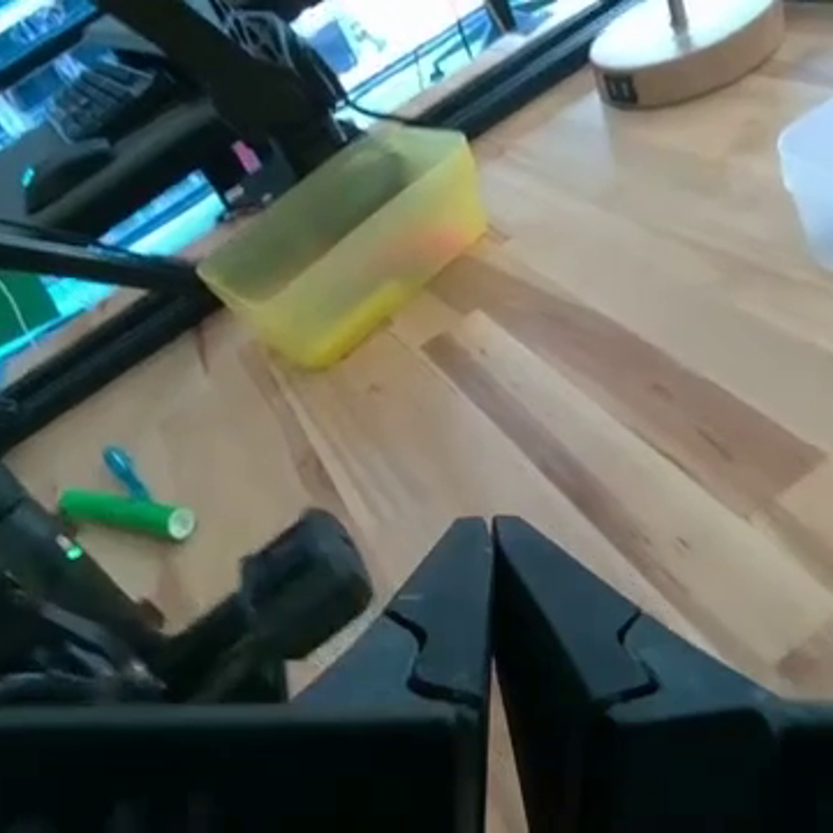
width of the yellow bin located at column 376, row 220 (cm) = 18.4
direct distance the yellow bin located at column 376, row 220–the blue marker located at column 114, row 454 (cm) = 24.3
